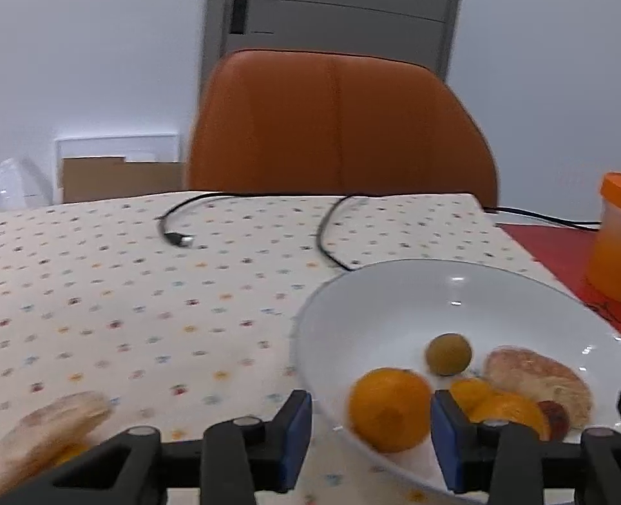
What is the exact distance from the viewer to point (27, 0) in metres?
1.26

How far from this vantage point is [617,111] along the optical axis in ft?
2.84

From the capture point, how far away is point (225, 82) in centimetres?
56.0

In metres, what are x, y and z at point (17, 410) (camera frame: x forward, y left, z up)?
(0.216, 0.164, -0.081)

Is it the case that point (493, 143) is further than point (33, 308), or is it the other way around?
point (493, 143)

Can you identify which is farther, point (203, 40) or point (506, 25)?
point (203, 40)

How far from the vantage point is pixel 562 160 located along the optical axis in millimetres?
1071

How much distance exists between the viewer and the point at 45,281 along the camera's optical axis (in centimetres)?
33.2

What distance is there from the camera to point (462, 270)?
319mm

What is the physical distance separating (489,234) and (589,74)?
0.78 metres

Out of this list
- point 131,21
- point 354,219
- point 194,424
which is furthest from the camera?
point 131,21

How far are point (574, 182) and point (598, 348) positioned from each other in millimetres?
925

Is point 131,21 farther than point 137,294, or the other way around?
point 131,21

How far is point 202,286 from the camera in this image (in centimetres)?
34.2

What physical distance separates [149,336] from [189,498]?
0.12 meters

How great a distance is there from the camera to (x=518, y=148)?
1251 millimetres

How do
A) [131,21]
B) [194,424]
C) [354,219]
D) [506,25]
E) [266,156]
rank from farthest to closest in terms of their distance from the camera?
[131,21] > [506,25] > [266,156] > [354,219] > [194,424]

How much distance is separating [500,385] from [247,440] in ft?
0.63

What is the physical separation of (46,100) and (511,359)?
5.565ft

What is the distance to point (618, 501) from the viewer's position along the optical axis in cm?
5.6

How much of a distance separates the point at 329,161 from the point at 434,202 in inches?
7.48

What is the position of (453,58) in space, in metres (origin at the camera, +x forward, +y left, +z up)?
(1.601, -0.502, 0.719)

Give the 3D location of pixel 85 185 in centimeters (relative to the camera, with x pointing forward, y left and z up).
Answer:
(153.1, 78.9, 23.9)
